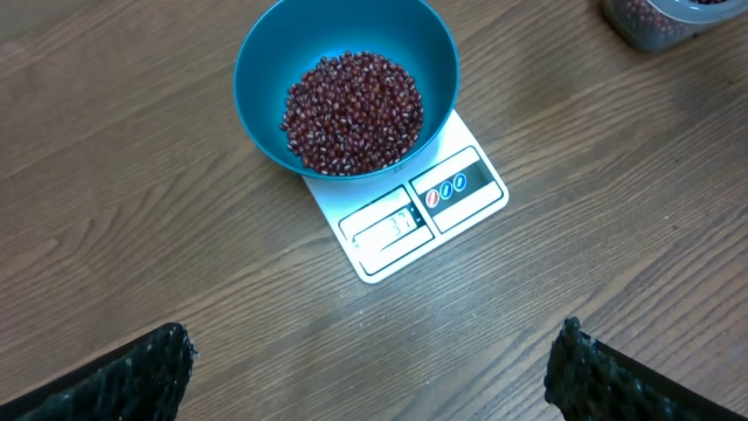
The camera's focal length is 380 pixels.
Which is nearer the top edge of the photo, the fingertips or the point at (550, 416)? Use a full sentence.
The fingertips are closer to the top edge than the point at (550, 416).

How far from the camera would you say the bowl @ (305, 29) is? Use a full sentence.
Relative to the camera, the bowl sits at a depth of 12.8 inches.

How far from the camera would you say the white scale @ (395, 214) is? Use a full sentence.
Relative to the camera, the white scale sits at a depth of 13.2 inches.

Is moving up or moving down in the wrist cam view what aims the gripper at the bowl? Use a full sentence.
To point right at the bowl, the image-frame shift for the gripper is up.

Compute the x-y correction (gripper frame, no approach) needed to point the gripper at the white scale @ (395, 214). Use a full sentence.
To center the white scale @ (395, 214) on the tool axis, the gripper moves 0.7 inches to the right and 3.0 inches down.

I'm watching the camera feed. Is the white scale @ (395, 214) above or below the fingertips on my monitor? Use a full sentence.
The white scale @ (395, 214) appears above the fingertips in the picture.

